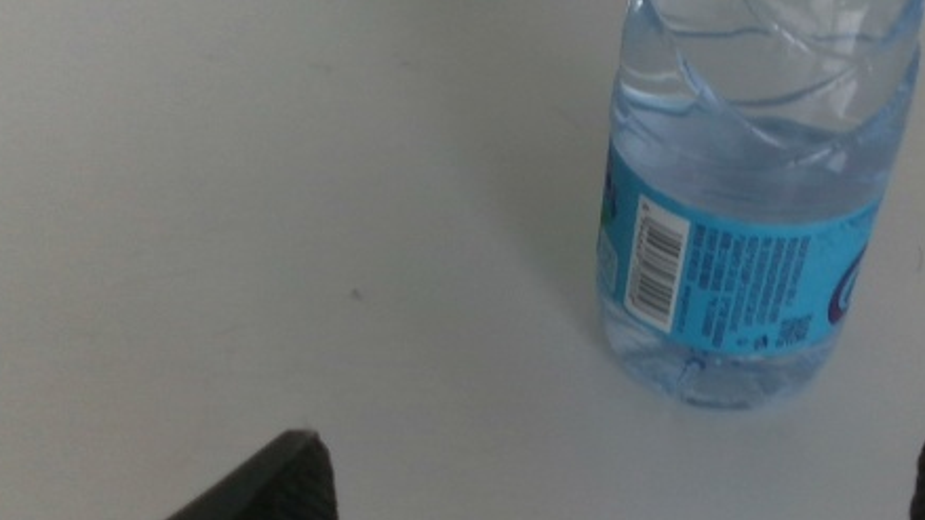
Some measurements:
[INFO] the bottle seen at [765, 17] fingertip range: 0.104 m.
